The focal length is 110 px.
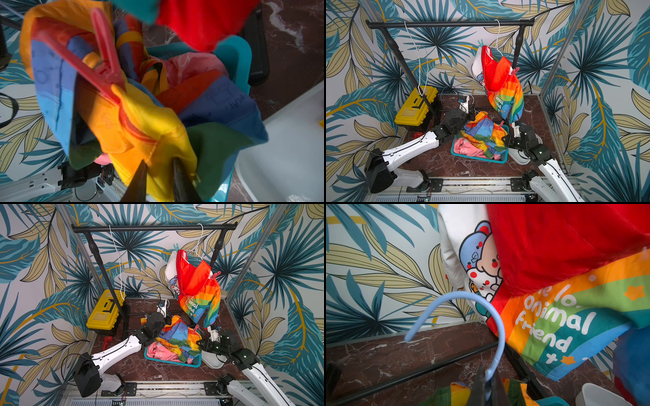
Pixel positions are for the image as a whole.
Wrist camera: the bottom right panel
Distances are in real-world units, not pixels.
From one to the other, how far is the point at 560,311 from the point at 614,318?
0.210 ft

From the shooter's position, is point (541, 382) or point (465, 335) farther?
point (465, 335)

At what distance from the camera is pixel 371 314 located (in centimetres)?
42.8

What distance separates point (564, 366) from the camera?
21.0 cm

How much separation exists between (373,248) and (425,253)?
0.139 meters

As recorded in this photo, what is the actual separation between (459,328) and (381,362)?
0.953 feet

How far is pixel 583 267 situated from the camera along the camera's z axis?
13.8 centimetres

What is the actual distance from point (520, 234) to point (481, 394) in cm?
17.5

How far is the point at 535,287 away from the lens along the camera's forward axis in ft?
0.639

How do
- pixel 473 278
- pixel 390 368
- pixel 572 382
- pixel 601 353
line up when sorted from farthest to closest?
1. pixel 601 353
2. pixel 572 382
3. pixel 390 368
4. pixel 473 278

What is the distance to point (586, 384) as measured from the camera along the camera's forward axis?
0.363 meters

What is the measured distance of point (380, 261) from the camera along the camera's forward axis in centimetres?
36.1

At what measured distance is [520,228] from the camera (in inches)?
6.11

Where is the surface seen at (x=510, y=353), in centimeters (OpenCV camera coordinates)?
(9.1, 18.5, 45.3)

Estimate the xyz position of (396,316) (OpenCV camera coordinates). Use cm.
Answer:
(-37.8, 4.5, 46.7)

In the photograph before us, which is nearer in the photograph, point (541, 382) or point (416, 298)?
point (541, 382)

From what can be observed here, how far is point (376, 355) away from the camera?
1.306ft
